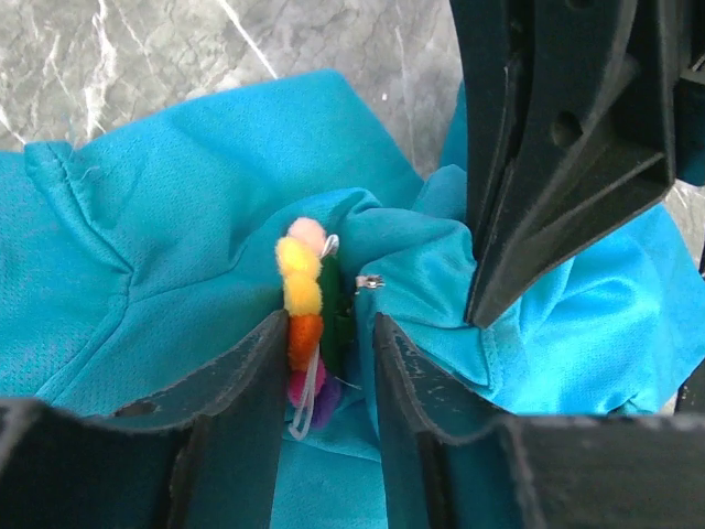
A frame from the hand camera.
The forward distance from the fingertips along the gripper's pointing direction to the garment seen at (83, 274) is 0.9 centimetres.
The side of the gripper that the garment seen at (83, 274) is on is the left.
